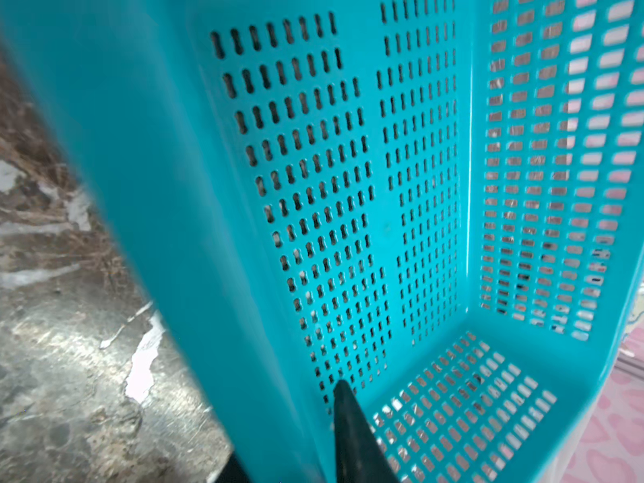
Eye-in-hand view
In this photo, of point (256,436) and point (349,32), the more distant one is point (349,32).
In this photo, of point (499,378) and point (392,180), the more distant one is point (499,378).
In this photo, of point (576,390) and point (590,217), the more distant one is point (576,390).
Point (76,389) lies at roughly 11.4 centimetres from the camera.
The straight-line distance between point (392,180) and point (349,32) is 7.6 centimetres.
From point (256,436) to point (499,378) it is 23.1 centimetres.
